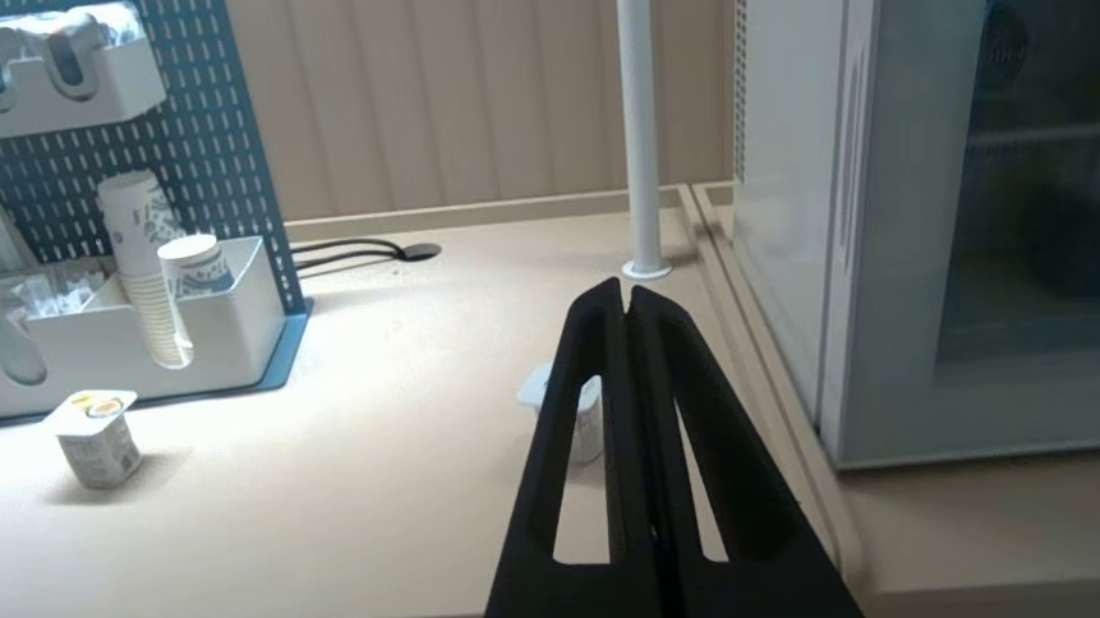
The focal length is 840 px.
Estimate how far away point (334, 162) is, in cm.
110.0
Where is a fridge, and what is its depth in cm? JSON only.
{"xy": [1055, 58], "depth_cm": 60.5}
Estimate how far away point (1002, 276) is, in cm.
72.0
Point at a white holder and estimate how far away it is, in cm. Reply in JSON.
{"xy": [45, 111], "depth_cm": 70.7}
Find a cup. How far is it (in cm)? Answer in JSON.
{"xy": [141, 220], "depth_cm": 78.3}
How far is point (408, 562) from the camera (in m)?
0.58
